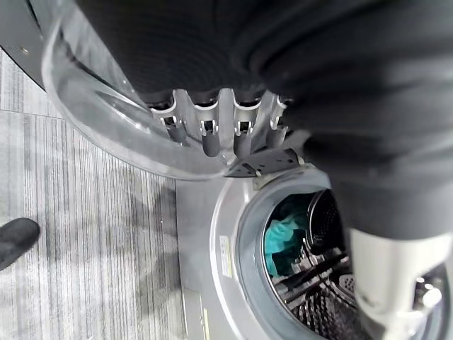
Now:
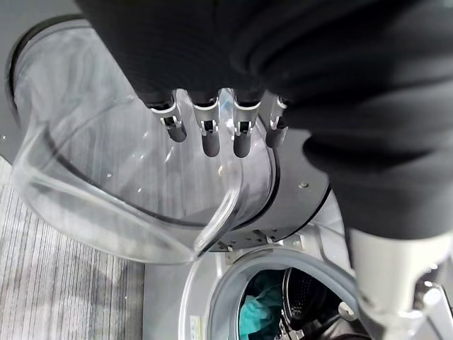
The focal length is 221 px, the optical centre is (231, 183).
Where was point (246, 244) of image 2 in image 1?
[276, 167]
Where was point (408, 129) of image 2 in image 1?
on the gripper
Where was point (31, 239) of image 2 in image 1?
[71, 167]
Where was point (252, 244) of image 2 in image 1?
[282, 166]
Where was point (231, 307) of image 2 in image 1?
[257, 229]
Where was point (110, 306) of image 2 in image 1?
[148, 228]
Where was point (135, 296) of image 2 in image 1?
[169, 221]
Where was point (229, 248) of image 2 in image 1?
[257, 172]
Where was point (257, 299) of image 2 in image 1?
[282, 223]
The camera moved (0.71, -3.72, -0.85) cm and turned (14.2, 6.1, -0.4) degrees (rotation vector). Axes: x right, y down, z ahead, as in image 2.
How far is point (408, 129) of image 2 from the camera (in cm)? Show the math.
Same point in image 1: it moves with the camera, so can't triangulate
Depth by eye: about 5.4 cm
